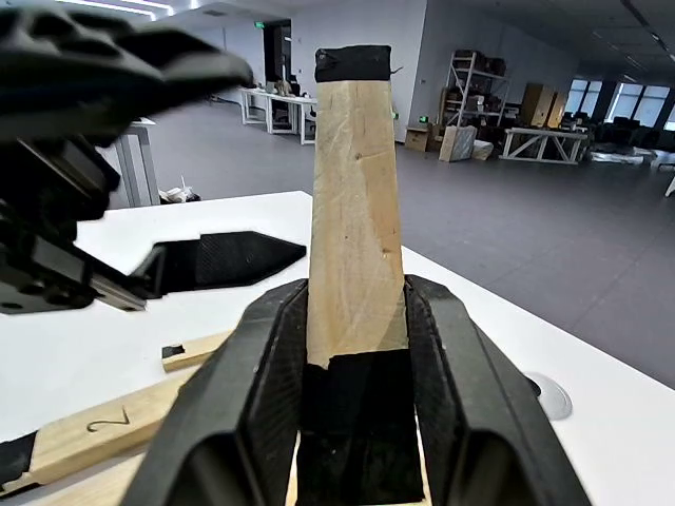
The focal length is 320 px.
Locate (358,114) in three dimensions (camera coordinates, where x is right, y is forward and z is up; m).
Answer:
(0.004, 0.111, 0.054)

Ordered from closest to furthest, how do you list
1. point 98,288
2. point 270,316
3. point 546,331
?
point 270,316
point 98,288
point 546,331

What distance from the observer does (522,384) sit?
5.8cm

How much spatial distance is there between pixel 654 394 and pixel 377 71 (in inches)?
16.63

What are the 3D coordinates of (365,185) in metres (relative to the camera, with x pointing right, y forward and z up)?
(0.006, 0.104, 0.028)

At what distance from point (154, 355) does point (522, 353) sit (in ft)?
1.303

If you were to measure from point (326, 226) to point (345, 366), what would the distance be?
0.043 m

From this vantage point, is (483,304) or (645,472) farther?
(483,304)

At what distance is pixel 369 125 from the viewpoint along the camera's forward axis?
10.9 centimetres

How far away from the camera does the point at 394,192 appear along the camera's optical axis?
10.4 cm

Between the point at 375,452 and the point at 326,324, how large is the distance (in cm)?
3.5

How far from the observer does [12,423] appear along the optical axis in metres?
0.248

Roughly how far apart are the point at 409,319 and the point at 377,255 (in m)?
0.022

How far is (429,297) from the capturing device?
0.081 meters

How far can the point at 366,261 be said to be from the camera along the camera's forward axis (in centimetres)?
9.6

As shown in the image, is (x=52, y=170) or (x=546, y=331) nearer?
(x=52, y=170)

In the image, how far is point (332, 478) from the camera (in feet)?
0.261

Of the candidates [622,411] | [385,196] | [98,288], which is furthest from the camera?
[622,411]

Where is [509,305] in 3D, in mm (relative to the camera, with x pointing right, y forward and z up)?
(229, 451, -49)

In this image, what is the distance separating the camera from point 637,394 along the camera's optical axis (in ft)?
1.064

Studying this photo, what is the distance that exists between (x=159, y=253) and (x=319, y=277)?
0.100m

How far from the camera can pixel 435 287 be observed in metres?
0.089

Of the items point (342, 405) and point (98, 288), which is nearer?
point (342, 405)
